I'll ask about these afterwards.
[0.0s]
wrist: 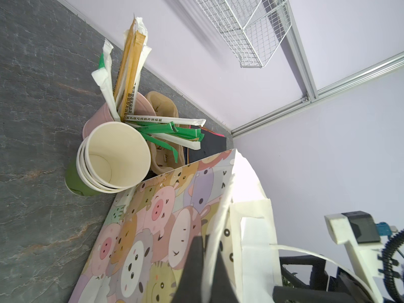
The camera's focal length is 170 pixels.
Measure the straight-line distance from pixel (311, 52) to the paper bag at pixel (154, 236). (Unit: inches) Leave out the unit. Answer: 26.8
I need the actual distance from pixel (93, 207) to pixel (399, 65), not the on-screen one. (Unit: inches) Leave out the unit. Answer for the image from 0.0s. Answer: 39.2
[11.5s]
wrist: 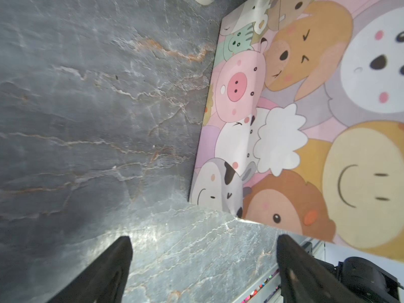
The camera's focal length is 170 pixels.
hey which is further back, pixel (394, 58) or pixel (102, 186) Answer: pixel (102, 186)
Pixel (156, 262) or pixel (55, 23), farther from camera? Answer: pixel (156, 262)
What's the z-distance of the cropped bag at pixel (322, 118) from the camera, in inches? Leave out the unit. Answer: 4.0
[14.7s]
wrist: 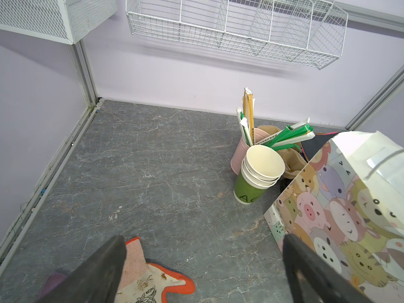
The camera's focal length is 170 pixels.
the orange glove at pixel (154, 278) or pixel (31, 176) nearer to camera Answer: orange glove at pixel (154, 278)
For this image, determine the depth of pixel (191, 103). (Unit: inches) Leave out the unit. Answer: 28.5
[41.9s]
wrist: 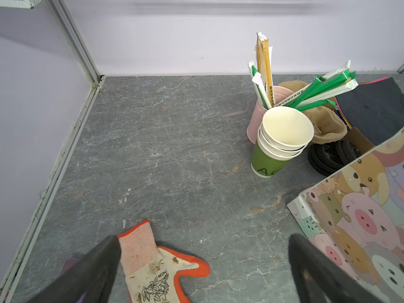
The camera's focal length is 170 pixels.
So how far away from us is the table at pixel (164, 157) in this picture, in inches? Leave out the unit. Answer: 17.1
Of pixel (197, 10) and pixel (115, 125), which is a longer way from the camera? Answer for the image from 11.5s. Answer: pixel (197, 10)
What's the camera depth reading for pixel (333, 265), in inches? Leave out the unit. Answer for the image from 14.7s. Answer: 11.0
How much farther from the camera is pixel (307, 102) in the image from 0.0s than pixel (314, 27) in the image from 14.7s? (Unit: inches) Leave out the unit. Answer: 7.1
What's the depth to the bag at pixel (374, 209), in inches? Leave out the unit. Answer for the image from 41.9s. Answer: 7.6
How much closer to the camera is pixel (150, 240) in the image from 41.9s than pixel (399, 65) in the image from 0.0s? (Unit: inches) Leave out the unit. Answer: 10.8
